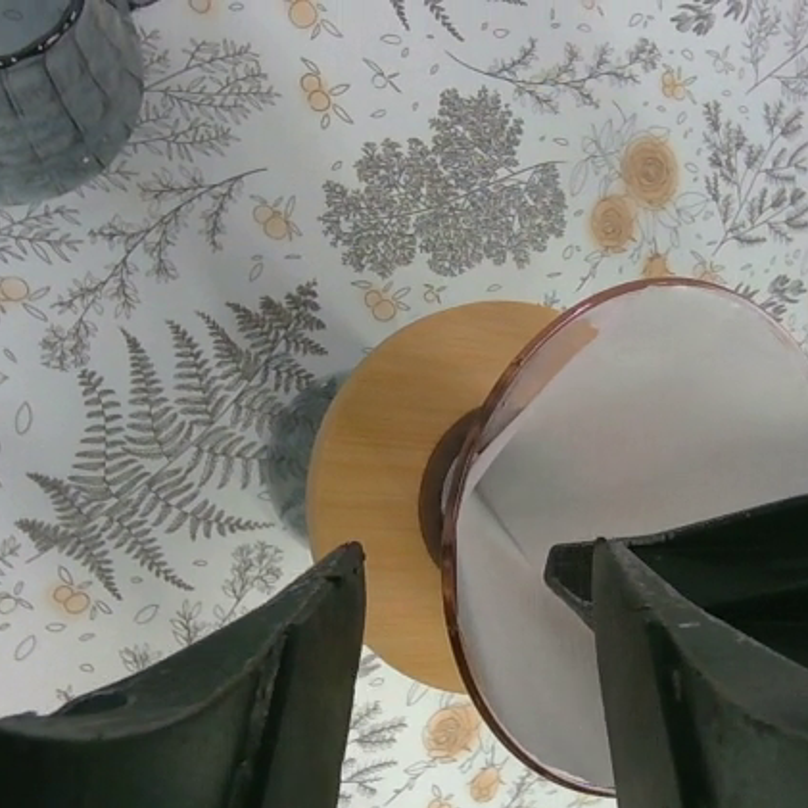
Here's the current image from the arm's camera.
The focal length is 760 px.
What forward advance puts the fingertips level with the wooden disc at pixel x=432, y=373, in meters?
0.076 m
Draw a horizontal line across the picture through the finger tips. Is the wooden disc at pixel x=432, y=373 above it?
yes
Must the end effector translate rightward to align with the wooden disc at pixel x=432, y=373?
no
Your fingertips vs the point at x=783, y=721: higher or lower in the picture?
higher
